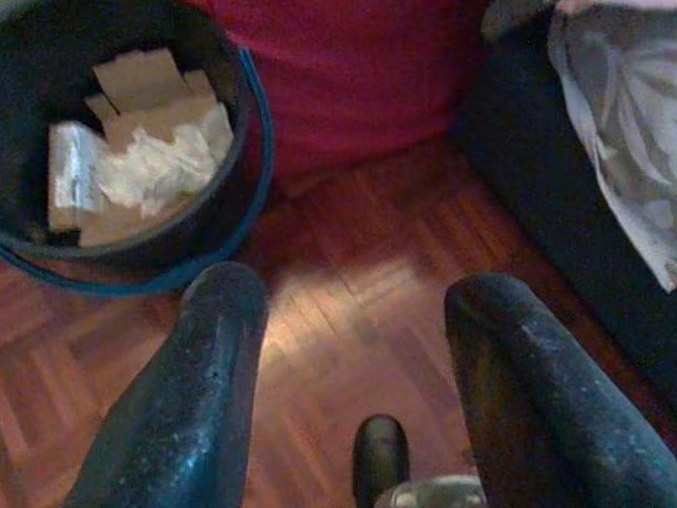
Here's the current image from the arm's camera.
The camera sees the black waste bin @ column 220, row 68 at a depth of 21in.
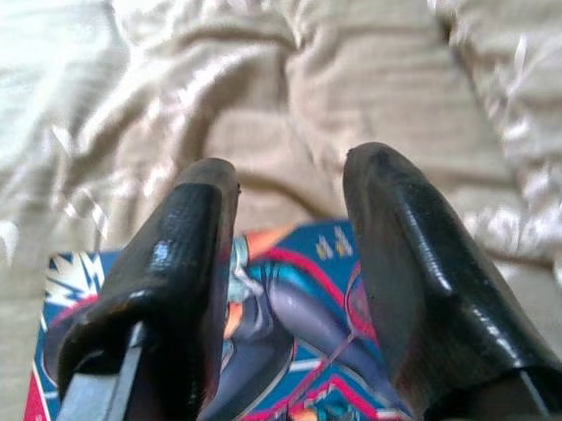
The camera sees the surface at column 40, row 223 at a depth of 10in.
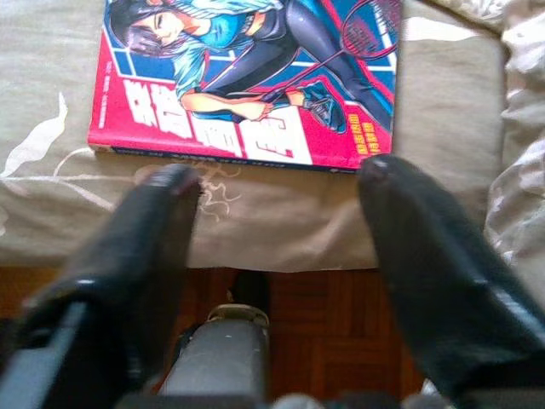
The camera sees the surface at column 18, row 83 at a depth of 10in.
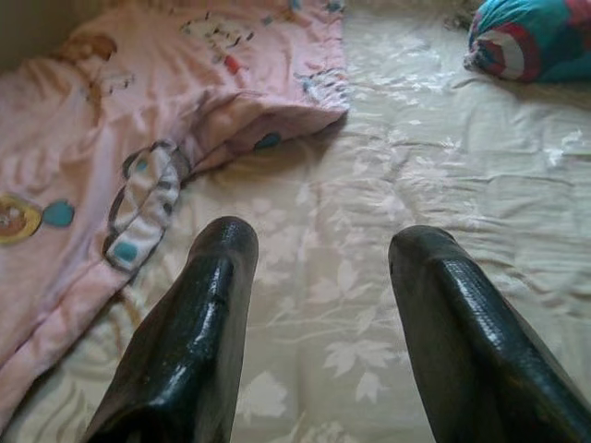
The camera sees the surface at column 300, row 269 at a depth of 19in.
